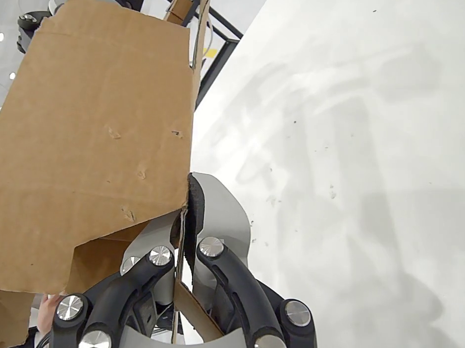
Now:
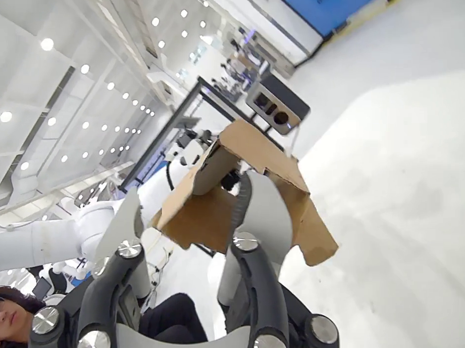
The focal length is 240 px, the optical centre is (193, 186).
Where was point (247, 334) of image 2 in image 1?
on the gripper
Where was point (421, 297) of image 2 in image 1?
[402, 180]
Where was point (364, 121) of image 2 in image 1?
out of view
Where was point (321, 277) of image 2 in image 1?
[278, 171]
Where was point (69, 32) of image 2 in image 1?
out of view
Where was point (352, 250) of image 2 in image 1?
[315, 133]
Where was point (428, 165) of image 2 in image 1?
[415, 5]
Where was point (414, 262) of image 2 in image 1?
[394, 136]
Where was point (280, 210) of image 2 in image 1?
moved
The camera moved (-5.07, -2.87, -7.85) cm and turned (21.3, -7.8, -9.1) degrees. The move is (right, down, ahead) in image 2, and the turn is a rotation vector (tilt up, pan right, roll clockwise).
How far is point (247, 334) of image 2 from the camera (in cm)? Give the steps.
Match in image 1: it moves with the camera, so can't triangulate
Depth by eye ≈ 6.2 cm
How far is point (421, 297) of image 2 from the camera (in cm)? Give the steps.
Match in image 1: (402, 180)
Lens distortion: too large to triangulate
Depth by eye ≈ 20.4 cm
